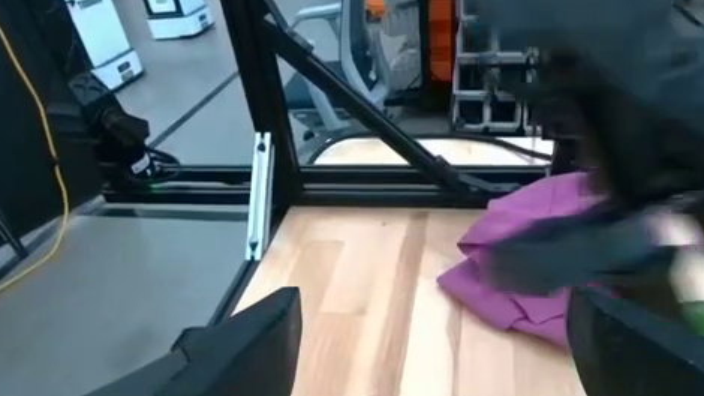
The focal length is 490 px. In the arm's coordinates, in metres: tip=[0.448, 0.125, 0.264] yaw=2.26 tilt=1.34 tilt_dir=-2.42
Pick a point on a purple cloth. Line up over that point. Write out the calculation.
Purple cloth: at (557, 197)
Where the gripper would land: below the picture
Gap right in the picture ≈ 0.140 m
Gap up in the picture ≈ 0.342 m
Picture right, in the arm's axes = (cos(yaw), sin(yaw)) = (cos(2.26), sin(2.26)) = (-0.636, 0.772)
Picture up, in the arm's axes = (-sin(yaw), cos(yaw)) = (-0.772, -0.636)
Move = gap right × picture right + gap up × picture up = 0.140 × (-0.636, 0.772) + 0.342 × (-0.772, -0.636) = (-0.353, -0.109) m
New position = tip + move = (0.448, 0.125) + (-0.353, -0.109) = (0.095, 0.016) m
Length of the move = √((-0.353)² + (-0.109)²) = 0.369 m
Already lined up (within 0.02 m)? 0.369 ≥ 0.02, so no
